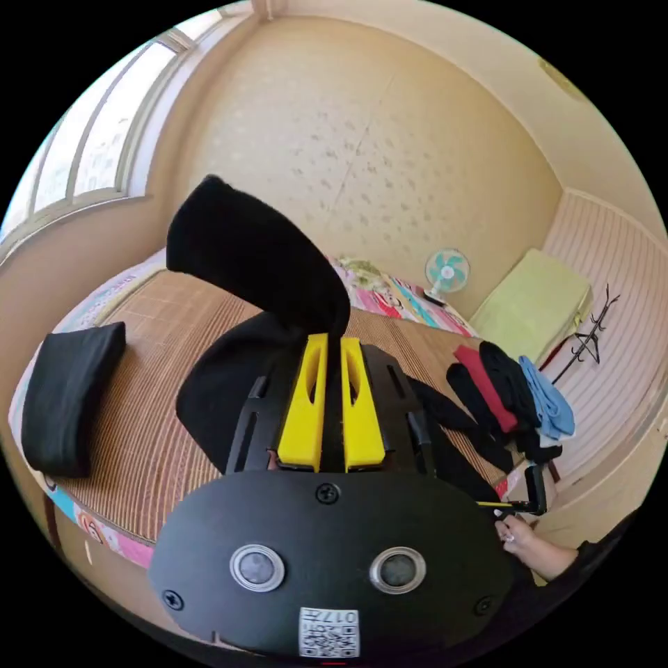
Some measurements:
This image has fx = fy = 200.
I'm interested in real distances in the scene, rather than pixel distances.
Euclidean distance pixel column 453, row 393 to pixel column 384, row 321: 16 inches
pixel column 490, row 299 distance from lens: 66 inches
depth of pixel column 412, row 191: 43 inches
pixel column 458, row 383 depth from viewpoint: 23 inches
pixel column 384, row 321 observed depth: 33 inches
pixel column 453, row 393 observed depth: 23 inches
